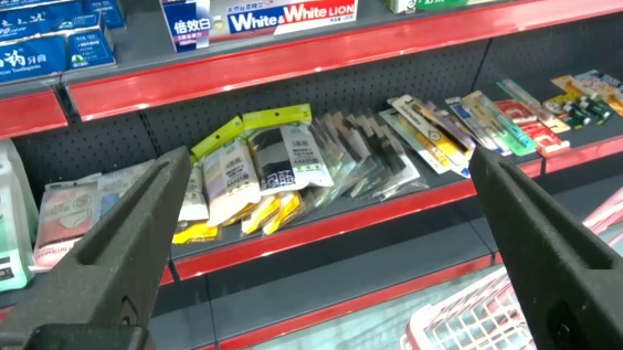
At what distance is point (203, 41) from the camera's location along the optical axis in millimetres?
422

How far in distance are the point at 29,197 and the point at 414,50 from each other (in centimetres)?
76.3

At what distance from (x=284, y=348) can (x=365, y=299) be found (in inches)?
10.27

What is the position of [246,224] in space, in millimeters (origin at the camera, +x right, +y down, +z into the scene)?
(-131, 100, 733)

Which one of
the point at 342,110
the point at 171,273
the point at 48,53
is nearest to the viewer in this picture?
the point at 48,53

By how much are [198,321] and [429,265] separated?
0.670 m

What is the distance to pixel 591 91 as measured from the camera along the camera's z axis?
1.061 meters

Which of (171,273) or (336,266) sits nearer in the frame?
(171,273)

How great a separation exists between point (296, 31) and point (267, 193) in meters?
0.334

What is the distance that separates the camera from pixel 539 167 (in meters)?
0.877

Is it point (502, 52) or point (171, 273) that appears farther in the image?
point (502, 52)

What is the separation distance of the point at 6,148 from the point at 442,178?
0.886m

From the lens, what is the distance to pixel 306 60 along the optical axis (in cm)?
44.7

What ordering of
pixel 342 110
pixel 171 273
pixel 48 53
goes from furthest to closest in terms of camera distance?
pixel 342 110, pixel 171 273, pixel 48 53

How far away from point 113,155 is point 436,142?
0.738 meters

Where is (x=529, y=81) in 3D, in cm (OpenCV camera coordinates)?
(63.3, -27.4, 109.4)

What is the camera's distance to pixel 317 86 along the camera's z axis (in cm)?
87.8

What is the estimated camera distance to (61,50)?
1.251 feet

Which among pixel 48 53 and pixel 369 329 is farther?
pixel 369 329

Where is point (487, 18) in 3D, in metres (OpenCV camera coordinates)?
(0.235, -0.211, 0.501)

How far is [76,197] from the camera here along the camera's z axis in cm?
74.7

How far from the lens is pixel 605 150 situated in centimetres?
94.9

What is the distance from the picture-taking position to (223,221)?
2.362 feet
